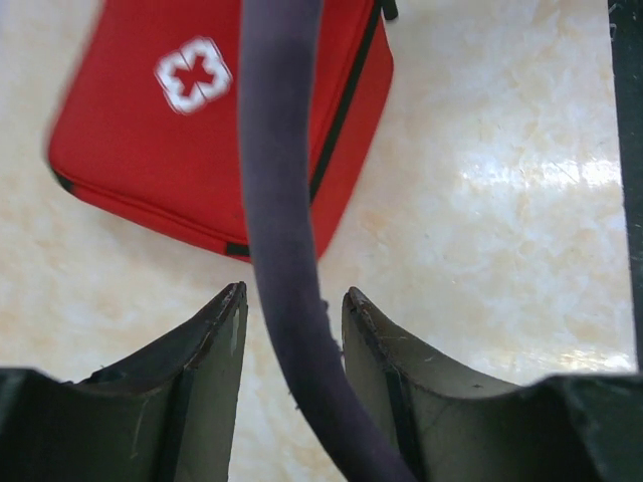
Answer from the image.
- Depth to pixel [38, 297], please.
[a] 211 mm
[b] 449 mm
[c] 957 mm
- b
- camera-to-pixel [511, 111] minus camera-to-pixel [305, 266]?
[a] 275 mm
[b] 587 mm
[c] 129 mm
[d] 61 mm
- a
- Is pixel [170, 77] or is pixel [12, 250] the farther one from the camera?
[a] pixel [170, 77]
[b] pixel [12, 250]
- b
